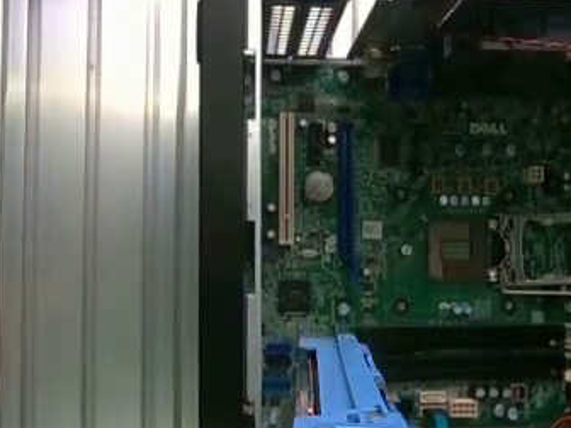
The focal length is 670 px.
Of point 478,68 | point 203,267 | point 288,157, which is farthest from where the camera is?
point 288,157

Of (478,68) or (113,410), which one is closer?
(478,68)

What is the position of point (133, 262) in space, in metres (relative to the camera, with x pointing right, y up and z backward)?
(-0.102, -0.033, -0.456)

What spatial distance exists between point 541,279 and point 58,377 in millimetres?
328

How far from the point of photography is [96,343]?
17.79 inches

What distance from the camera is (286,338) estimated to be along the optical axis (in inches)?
17.44

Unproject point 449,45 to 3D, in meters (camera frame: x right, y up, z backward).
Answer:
(0.087, 0.089, -0.355)

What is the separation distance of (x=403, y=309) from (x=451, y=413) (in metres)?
0.075

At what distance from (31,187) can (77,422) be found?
16.0 centimetres

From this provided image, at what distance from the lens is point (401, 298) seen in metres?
0.449

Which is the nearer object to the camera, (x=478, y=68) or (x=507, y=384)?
(x=478, y=68)

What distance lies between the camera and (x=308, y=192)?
44.4cm

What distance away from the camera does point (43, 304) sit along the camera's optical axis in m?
0.452

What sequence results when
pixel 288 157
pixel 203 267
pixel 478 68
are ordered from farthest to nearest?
1. pixel 288 157
2. pixel 478 68
3. pixel 203 267

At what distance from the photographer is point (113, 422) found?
449 millimetres

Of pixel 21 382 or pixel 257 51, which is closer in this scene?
pixel 257 51

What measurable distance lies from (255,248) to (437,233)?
0.642 feet

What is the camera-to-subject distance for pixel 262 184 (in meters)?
0.444

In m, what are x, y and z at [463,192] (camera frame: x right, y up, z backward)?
(0.120, 0.014, -0.452)

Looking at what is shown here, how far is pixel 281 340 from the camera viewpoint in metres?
0.441

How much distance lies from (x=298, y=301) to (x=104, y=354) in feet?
0.443

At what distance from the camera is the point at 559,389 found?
0.452 m

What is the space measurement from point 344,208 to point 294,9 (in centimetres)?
13.9
